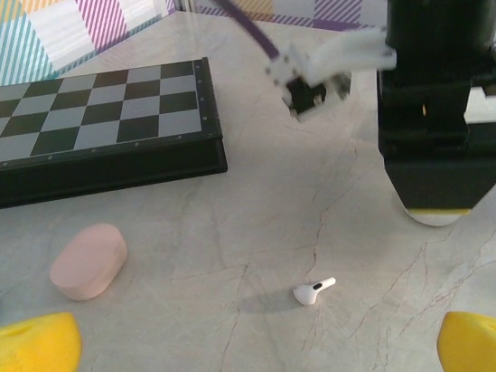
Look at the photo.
* **Distance (the pink case located at column 88, row 261, the black-and-white chessboard located at column 88, row 117):** 18 cm
* **the pink case located at column 88, row 261 est. width:** 6 cm
* **sensor-to-pale veined table located at column 243, row 198 distance:** 33 cm
